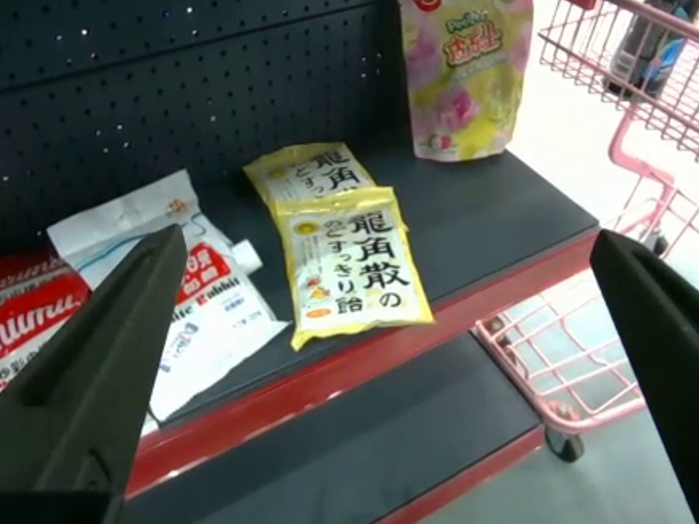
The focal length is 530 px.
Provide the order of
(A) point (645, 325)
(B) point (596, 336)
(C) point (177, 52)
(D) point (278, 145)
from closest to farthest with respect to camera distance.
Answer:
(A) point (645, 325), (C) point (177, 52), (D) point (278, 145), (B) point (596, 336)

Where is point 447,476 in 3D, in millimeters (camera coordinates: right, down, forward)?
(149, 326, 789)

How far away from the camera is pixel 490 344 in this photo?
3.001ft

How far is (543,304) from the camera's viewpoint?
1.13 metres

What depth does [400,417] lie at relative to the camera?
844mm

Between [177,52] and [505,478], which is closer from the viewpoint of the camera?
[177,52]

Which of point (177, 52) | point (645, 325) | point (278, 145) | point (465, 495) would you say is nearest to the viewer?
point (645, 325)

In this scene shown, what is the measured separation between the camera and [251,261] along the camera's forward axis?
1.703ft

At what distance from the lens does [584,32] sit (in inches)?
24.96

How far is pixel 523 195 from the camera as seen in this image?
62.5 cm

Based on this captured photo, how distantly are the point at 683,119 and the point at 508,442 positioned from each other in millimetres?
539

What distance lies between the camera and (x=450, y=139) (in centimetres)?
64.4

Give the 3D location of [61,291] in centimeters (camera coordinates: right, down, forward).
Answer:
(-25.3, 2.6, 46.1)

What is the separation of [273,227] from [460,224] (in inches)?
8.17

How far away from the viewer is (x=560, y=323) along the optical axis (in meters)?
1.11

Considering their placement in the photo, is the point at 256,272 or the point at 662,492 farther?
the point at 662,492

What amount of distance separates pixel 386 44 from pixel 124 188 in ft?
1.15

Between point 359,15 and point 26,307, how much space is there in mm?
452

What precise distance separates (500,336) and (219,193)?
0.59 metres

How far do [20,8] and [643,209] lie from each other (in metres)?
1.15

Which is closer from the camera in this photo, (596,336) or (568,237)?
(568,237)

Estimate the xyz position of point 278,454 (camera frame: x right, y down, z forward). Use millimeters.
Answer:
(-108, 295, 799)

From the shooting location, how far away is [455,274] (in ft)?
1.76
